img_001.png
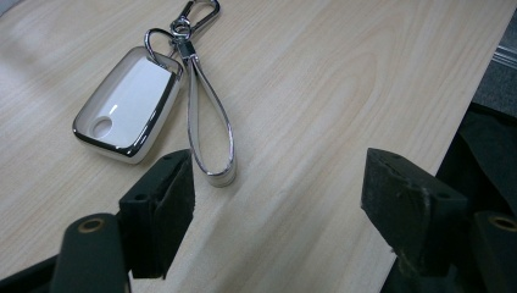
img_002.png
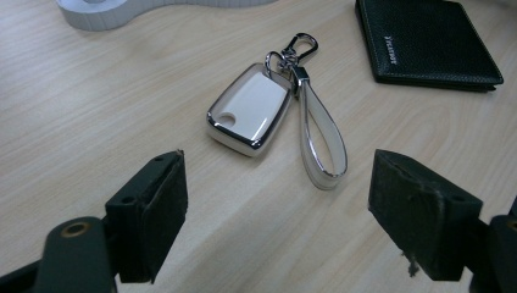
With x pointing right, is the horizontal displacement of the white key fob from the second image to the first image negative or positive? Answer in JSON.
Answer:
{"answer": "negative"}
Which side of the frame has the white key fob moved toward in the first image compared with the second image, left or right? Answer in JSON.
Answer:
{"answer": "left"}
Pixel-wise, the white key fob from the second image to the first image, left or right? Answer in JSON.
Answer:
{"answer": "left"}
